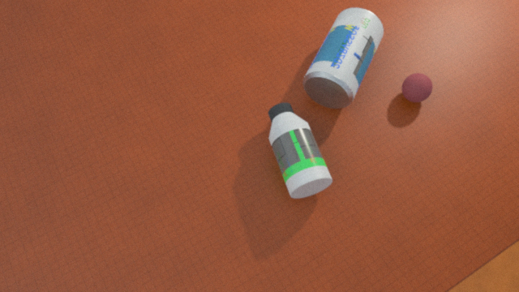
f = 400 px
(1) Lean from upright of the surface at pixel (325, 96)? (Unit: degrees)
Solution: 0 deg.
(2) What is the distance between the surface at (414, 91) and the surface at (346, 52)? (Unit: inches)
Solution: 4 in.
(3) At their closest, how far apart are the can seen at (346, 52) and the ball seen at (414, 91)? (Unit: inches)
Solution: 2 in.
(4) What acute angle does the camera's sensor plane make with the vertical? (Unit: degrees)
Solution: 63 deg.
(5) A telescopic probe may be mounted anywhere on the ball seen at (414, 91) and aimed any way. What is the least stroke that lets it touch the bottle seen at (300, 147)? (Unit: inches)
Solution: 5 in.
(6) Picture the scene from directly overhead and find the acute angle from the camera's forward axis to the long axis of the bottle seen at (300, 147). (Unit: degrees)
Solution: 17 deg.
